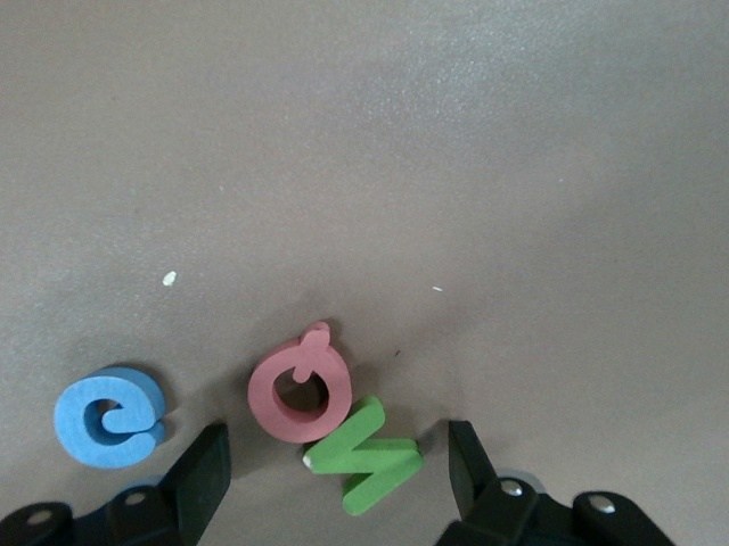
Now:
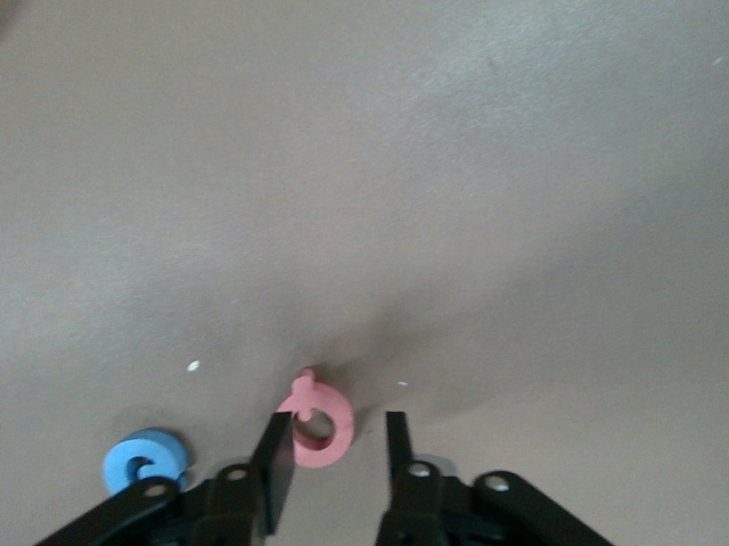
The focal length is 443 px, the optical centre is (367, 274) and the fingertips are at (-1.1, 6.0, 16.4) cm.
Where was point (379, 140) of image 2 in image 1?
out of view
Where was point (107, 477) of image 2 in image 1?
[59, 429]
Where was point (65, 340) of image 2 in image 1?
out of view
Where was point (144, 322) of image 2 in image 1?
[101, 222]
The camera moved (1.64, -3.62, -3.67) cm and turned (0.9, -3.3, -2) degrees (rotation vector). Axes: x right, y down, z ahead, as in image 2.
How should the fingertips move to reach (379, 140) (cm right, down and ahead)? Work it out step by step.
In image 1: out of view, so can't triangulate
Depth ≈ 16.6 cm
Right of the camera = (x - centre x) × depth / focal length = (379 - 367) × 16.6 / 443 = 0.4 cm
Down from the camera = (y - centre y) × depth / focal length = (140 - 274) × 16.6 / 443 = -5.0 cm
Offset = (right, down, depth) - fingertips = (0.4, -5.0, 16.6) - (-1.1, 6.0, 16.4) = (1.5, -11.0, 0.2) cm
Is that point where the fingertips would close? no
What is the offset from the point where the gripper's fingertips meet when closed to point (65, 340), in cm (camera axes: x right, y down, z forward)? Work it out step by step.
In image 1: out of view, so can't triangulate
Depth ≈ 18.0 cm
Right of the camera = (x - centre x) × depth / focal length = (65 - 367) × 18.0 / 443 = -12.3 cm
Down from the camera = (y - centre y) × depth / focal length = (340 - 274) × 18.0 / 443 = 2.7 cm
Offset = (right, down, depth) - fingertips = (-12.3, 2.7, 18.0) - (-1.1, 6.0, 16.4) = (-11.2, -3.3, 1.6) cm
Is that point where the fingertips would close? no
